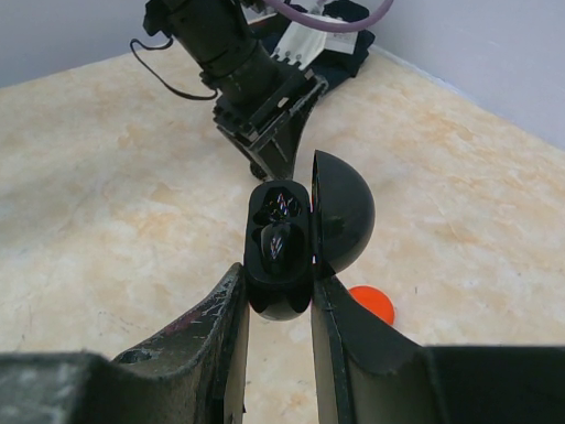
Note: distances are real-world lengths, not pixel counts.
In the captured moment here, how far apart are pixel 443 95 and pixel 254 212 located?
594 mm

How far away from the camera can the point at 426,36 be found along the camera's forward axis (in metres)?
0.662

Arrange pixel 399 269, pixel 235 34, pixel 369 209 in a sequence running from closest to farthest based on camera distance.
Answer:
1. pixel 369 209
2. pixel 235 34
3. pixel 399 269

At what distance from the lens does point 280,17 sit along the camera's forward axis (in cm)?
68.9

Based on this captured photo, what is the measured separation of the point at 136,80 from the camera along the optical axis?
638mm

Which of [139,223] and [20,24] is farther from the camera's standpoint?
[20,24]

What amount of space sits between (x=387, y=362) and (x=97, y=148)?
524 mm

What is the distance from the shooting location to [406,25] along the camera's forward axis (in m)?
0.681

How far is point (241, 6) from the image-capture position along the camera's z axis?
35.9 centimetres

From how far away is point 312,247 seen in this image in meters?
0.126

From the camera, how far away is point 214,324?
3.61 inches

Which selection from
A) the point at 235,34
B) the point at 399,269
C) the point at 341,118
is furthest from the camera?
the point at 341,118

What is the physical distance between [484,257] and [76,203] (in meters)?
0.425

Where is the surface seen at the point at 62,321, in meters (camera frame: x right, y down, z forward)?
(-0.184, 0.091, 0.363)

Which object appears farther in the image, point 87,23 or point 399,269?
point 87,23

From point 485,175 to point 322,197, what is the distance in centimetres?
46.3

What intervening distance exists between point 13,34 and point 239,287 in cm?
69.1

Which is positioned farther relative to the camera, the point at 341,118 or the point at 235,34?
the point at 341,118

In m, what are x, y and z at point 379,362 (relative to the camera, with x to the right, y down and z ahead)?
(0.015, 0.024, 0.067)

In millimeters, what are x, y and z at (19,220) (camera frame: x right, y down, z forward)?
(-264, 9, 438)

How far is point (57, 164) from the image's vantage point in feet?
1.643

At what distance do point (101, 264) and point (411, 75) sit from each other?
0.543 m

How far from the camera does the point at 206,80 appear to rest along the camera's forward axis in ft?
1.258
